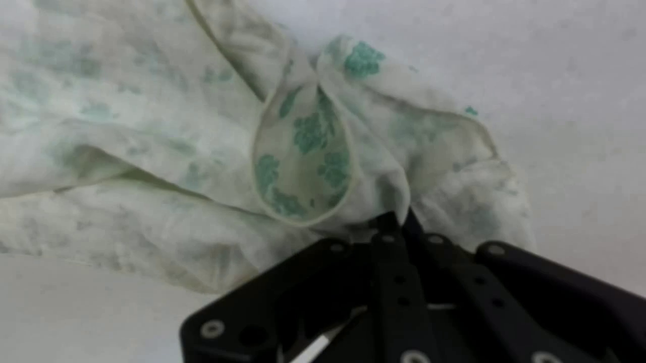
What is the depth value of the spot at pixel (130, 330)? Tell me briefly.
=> Around 248 mm.
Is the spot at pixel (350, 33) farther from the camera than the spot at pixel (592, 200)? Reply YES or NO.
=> NO
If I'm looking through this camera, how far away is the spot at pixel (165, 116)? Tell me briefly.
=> Roughly 156 mm from the viewpoint.
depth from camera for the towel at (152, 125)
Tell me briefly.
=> Roughly 158 mm from the viewpoint.
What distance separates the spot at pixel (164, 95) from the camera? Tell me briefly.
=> Approximately 153 mm.
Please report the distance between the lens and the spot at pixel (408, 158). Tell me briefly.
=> Around 158 mm.
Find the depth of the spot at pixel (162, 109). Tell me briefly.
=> 155 mm.
